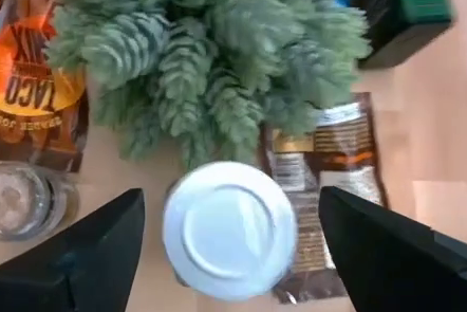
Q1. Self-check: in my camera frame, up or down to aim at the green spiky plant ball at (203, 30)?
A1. up

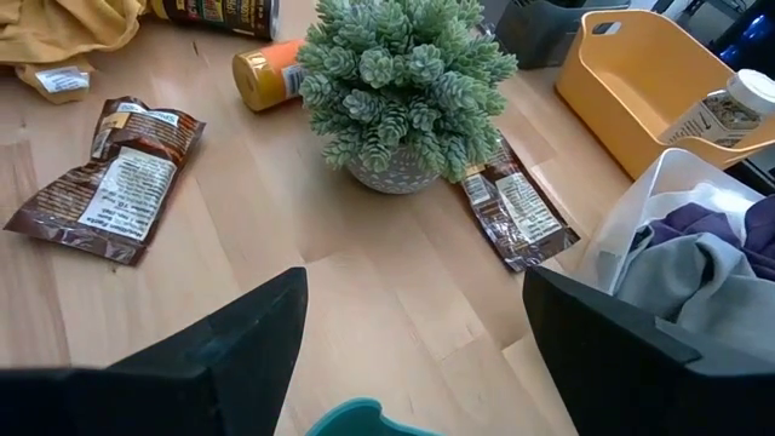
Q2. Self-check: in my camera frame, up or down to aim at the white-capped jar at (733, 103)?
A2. up

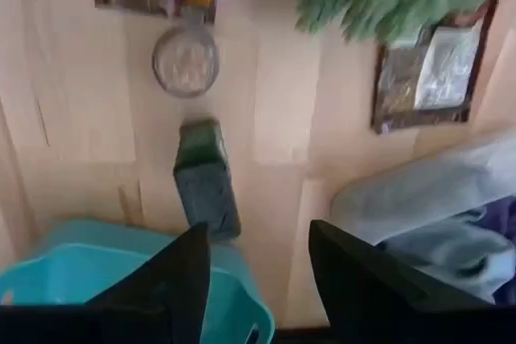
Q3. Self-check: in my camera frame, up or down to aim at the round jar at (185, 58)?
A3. up

